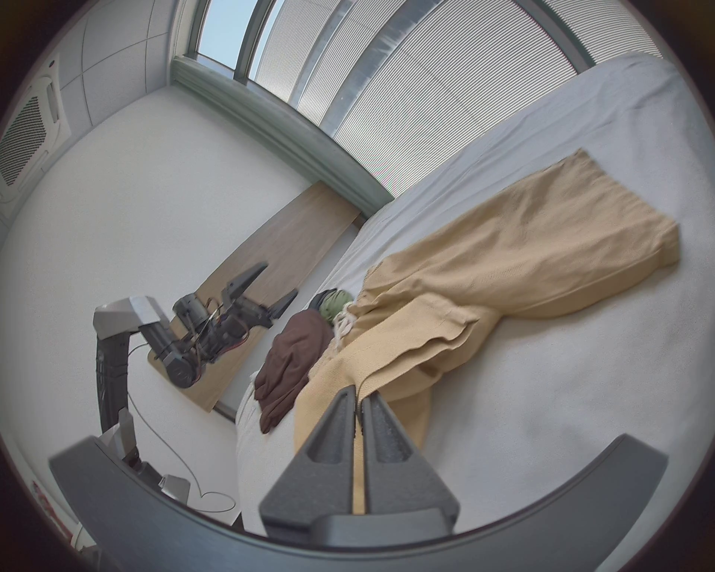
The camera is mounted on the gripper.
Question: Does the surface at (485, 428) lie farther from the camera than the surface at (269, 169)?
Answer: No

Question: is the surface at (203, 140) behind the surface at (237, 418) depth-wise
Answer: Yes

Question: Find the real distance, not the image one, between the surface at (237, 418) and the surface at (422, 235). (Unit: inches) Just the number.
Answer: 38.0

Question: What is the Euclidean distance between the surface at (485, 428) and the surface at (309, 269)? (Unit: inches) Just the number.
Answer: 42.0

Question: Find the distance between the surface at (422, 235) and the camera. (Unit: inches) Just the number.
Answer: 16.5

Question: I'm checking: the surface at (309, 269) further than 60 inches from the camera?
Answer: No

